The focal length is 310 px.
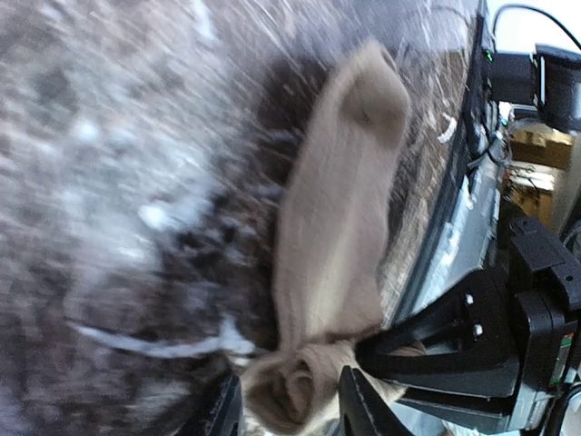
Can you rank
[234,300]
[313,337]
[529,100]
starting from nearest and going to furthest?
[234,300] < [313,337] < [529,100]

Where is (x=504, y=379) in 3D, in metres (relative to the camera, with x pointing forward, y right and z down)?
(0.083, 0.081, 0.059)

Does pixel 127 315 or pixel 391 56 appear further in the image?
pixel 391 56

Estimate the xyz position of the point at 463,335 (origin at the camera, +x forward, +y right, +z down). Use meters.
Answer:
(0.122, 0.085, 0.055)

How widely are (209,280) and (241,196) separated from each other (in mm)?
24

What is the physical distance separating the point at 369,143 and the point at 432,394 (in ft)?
0.37

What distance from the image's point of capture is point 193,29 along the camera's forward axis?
0.06 meters

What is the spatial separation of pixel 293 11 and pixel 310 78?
0.075 feet

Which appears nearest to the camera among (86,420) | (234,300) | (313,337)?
(86,420)

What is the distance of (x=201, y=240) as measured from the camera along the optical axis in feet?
0.25

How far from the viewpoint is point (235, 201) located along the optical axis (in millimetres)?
83

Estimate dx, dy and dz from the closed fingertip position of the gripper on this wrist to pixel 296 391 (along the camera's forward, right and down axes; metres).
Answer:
(0.008, 0.003, 0.008)

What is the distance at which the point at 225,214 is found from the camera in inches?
3.20

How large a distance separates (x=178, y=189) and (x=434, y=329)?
13.6 centimetres

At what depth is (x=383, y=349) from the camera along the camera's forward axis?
0.13m

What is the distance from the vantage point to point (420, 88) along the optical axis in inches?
6.43

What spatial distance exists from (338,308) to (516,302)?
73 mm

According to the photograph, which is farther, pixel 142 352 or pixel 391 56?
pixel 391 56

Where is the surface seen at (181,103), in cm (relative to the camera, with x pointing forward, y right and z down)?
(6.5, -2.3, -2.6)

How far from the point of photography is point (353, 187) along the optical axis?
11.6 centimetres

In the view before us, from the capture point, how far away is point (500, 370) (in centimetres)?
8.2

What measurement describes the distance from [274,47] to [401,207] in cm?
12.1

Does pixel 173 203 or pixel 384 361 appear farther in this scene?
pixel 384 361

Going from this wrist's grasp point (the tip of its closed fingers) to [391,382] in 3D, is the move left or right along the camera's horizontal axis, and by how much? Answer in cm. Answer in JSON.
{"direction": "right", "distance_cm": 4.5}

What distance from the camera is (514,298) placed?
0.09m

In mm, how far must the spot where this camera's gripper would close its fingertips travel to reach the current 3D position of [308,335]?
23

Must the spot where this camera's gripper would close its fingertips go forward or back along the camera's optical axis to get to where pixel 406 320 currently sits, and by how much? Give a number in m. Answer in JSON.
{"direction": "forward", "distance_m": 0.045}
